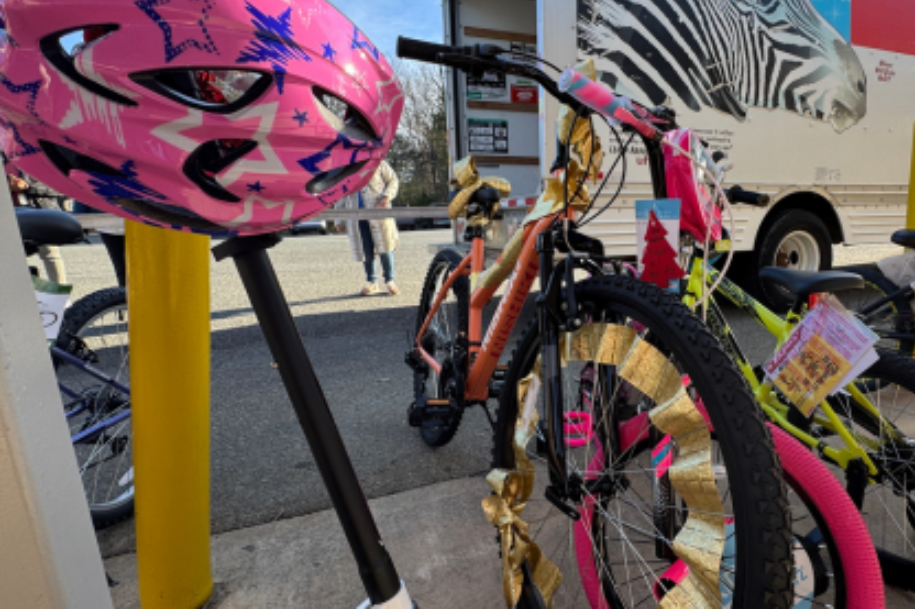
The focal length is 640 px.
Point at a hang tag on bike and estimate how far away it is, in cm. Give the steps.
Pixel: (821, 355)
Edge pixels: (784, 394), (856, 319)
Size in pixels = √((856 - 784)² + (394 - 319)²) = 104 px
Actual size ≈ 18.9 cm
Depth = focal length × actual size / size in pixels = 640 × 18.9 / 104 = 116.3 cm
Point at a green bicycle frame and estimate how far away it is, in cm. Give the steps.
Pixel: (766, 385)
Edge pixels: (691, 262), (876, 478)
Size in pixels = √((876 - 691)² + (478 - 262)²) = 284 px
Actual size ≈ 60.8 cm
Depth = focal length × actual size / size in pixels = 640 × 60.8 / 284 = 137.0 cm
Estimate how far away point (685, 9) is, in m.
3.082
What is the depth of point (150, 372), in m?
1.125
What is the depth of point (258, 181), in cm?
73.9
